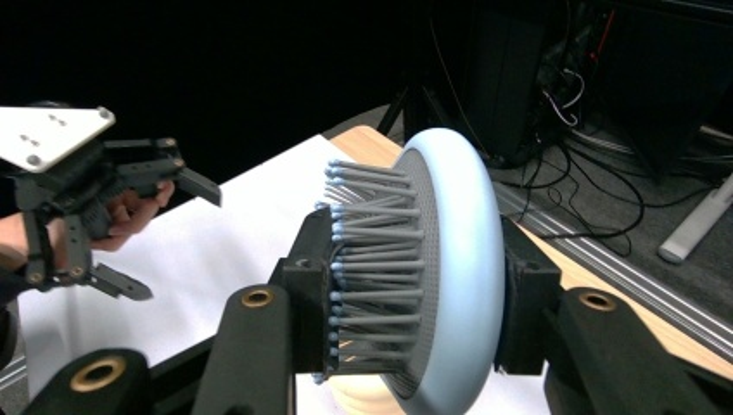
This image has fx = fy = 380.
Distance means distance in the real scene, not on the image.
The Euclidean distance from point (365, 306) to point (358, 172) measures 3.4 centimetres.
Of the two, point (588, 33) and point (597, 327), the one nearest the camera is point (597, 327).
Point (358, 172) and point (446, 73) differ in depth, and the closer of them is point (358, 172).
